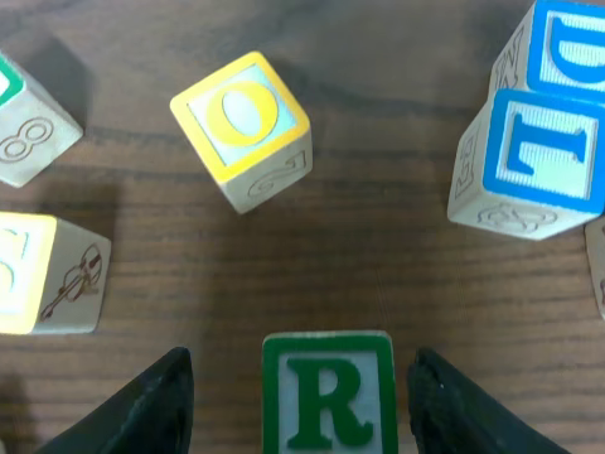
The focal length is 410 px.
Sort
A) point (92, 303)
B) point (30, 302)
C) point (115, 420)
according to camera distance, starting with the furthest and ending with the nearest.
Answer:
point (92, 303) → point (30, 302) → point (115, 420)

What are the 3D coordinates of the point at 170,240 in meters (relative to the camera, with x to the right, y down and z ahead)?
(-0.043, 0.004, 0.132)

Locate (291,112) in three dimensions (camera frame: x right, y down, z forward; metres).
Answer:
(-0.003, -0.030, 0.108)

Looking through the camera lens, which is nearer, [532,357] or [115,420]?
[115,420]

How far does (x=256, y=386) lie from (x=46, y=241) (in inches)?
2.75

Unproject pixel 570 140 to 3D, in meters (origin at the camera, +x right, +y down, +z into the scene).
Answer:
(0.067, -0.022, 0.103)

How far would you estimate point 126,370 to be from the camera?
0.123 metres

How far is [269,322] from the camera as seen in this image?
0.410 feet

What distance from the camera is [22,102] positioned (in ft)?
0.383

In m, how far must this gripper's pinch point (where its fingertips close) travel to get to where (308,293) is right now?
0.034

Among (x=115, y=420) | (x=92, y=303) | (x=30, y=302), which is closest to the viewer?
(x=115, y=420)

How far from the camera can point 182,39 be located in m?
0.150

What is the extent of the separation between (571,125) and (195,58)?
0.121 meters

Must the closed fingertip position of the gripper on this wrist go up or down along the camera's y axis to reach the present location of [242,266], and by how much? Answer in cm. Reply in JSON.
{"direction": "up", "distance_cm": 2.1}

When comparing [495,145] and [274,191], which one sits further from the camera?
[274,191]

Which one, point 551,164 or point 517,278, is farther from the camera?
point 517,278

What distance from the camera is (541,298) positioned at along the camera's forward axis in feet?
0.402

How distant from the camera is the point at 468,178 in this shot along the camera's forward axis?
0.114 m

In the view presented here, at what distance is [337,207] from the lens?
13.2cm

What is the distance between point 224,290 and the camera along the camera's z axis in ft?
0.419

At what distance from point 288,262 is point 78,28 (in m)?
0.120

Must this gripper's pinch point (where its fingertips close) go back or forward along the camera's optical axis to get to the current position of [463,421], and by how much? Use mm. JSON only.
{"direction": "back", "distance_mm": 28}

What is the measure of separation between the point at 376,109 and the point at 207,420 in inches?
4.42

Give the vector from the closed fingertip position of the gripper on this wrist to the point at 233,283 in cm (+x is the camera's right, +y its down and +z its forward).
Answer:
(-1.9, -1.6, 3.3)

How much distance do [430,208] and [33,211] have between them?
0.433 ft

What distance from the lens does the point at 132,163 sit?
0.455 ft

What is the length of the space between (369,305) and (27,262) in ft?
0.308
